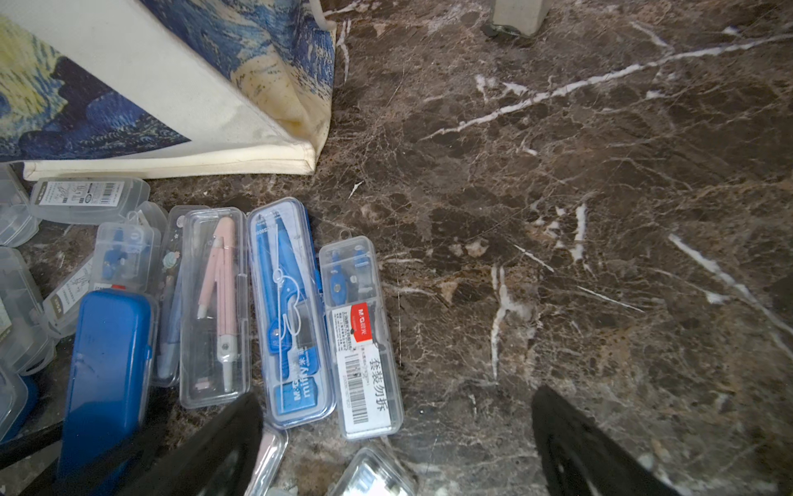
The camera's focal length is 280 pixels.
(1) Would the fingers be to the right of the blue case seen at (108, 377) in this picture? Yes or no?
Solution: Yes.
(2) Sideways direction to move the gripper toward the pink compass case seen at (216, 300)?
Solution: Left.
(3) Compared to the pink compass case seen at (216, 300), which way vertically is the blue case seen at (108, 377) in the image, down or up?
Solution: Down.
